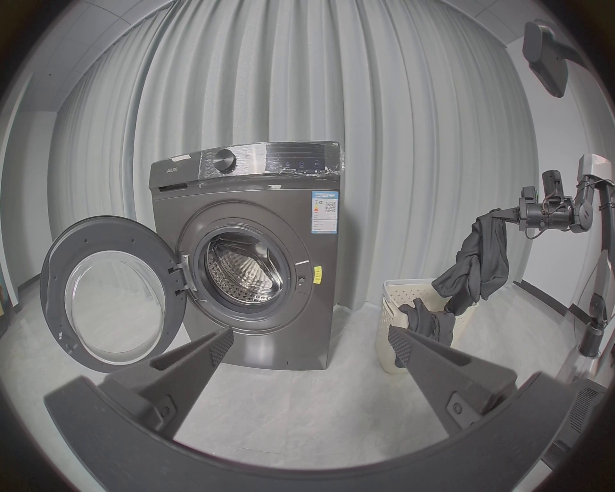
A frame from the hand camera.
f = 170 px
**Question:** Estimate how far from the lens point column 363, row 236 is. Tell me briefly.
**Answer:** The estimated depth of point column 363, row 236 from the camera is 87.2 cm.

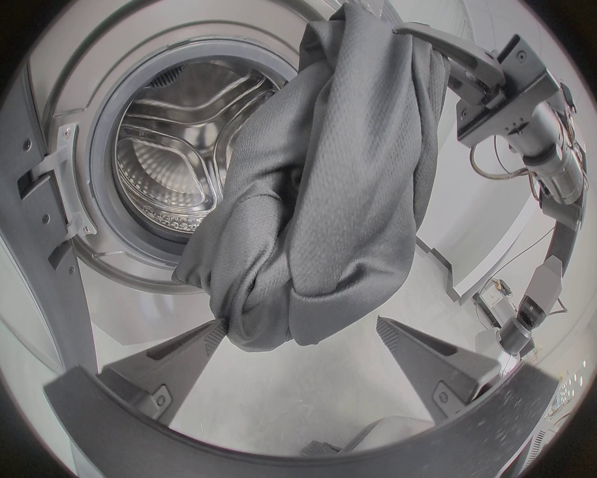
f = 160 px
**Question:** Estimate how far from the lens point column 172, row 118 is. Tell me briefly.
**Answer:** The estimated depth of point column 172, row 118 from the camera is 26.5 cm.

